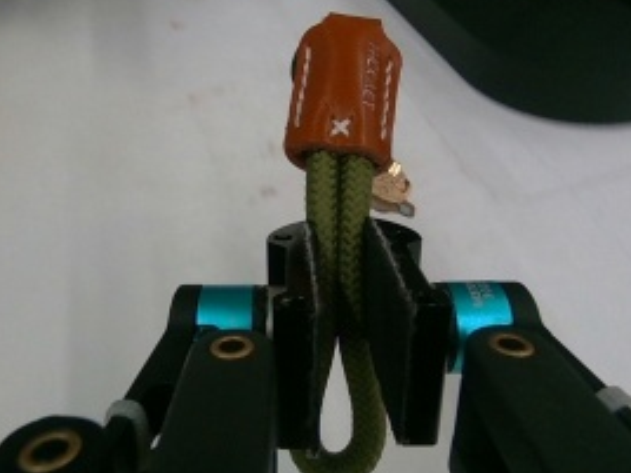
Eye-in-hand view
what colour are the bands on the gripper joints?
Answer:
They're a bright metallic teal blue.
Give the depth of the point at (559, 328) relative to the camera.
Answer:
About 21.1 cm.
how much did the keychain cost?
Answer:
Can't tell from the photo.
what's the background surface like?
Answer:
It's a plain, whitish surface with a few faint marks.
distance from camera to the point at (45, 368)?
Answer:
About 21.3 cm.
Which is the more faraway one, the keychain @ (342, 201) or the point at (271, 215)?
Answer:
The point at (271, 215).
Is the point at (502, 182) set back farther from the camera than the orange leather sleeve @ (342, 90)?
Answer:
Yes.
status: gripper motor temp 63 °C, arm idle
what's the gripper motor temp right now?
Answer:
The gripper motor is at 63 °C.
